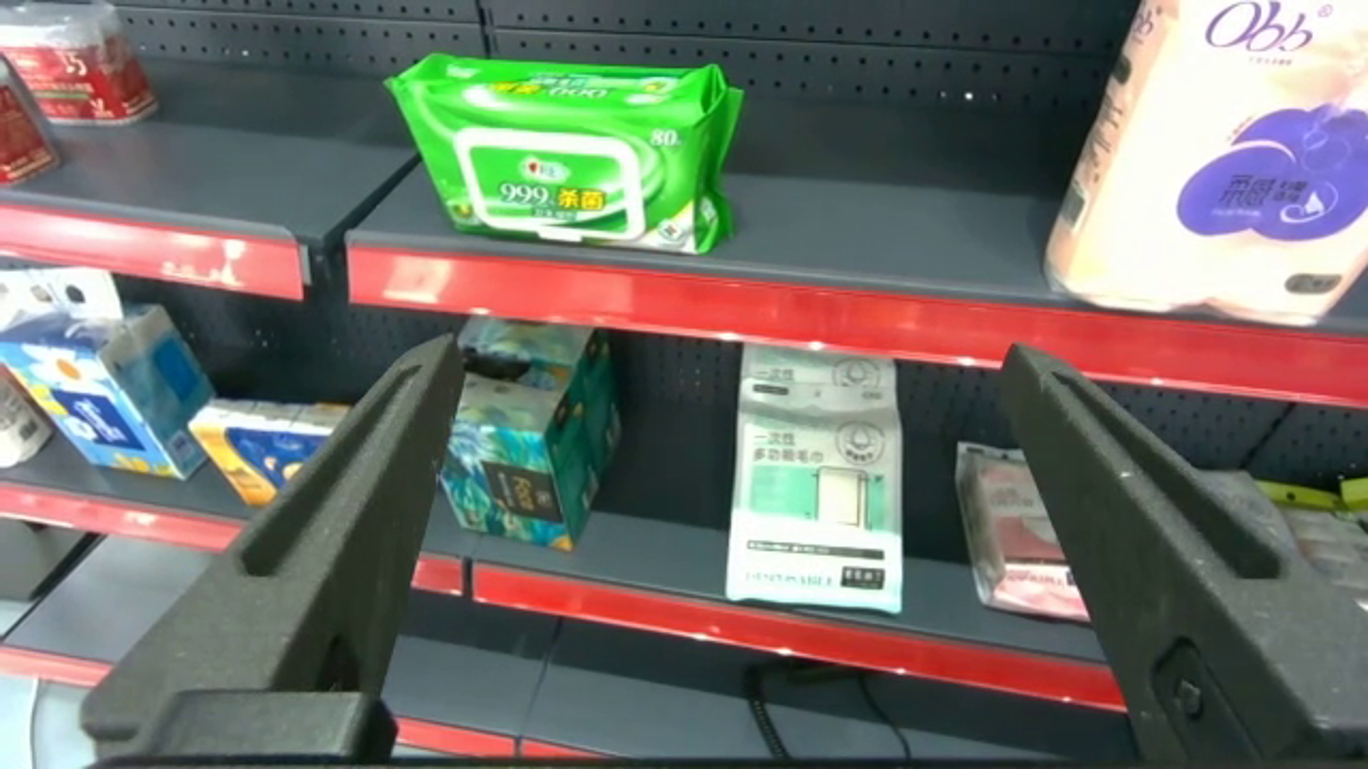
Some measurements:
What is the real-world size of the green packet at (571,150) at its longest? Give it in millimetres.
About 178 mm

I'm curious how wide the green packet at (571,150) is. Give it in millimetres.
About 102 mm

